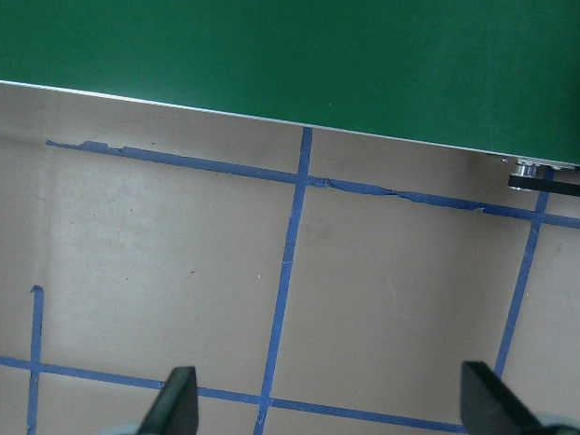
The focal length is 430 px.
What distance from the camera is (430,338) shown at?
45.3 centimetres

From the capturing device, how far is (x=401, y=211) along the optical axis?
16.96 inches

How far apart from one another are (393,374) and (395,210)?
0.177 m

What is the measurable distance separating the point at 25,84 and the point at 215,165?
0.553ft

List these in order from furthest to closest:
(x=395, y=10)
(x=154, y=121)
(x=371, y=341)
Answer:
(x=371, y=341) > (x=154, y=121) > (x=395, y=10)

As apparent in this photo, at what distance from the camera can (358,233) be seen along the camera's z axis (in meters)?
0.435

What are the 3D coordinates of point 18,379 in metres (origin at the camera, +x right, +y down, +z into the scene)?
(-0.293, 0.174, 0.467)

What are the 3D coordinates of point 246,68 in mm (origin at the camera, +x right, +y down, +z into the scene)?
(-34, -117, 341)

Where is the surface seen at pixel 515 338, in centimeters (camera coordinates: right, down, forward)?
(23.6, 12.7, 45.2)

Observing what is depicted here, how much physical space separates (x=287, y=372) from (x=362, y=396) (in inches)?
3.32

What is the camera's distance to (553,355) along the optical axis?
1.491ft

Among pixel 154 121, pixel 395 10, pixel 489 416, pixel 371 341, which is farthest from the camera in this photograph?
pixel 371 341

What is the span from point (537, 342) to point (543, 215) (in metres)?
0.135

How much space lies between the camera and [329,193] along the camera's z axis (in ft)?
1.406

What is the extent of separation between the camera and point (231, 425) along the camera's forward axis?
0.473m

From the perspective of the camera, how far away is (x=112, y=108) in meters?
0.417

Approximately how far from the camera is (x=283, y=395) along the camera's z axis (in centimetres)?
46.6

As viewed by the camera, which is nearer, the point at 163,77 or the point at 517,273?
the point at 163,77

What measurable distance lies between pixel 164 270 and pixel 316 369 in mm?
190

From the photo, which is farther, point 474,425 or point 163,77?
point 163,77

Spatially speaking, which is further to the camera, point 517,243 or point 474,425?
point 517,243

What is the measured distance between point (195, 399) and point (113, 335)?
354 millimetres

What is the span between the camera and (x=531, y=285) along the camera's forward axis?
442 mm
